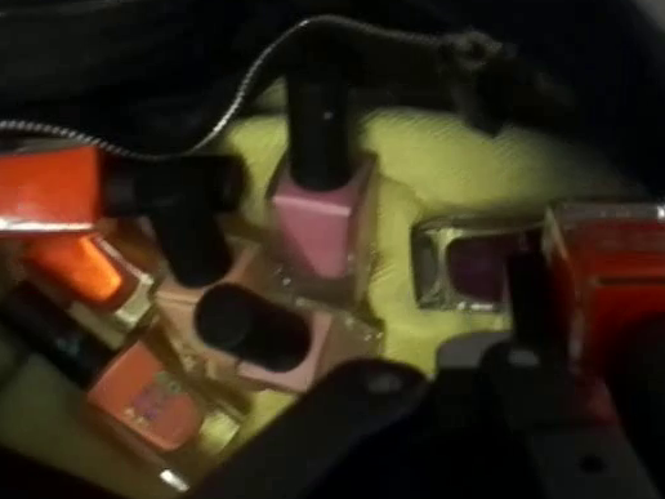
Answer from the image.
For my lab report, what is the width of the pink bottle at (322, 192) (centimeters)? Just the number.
2.9
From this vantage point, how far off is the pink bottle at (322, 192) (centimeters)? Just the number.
25.8
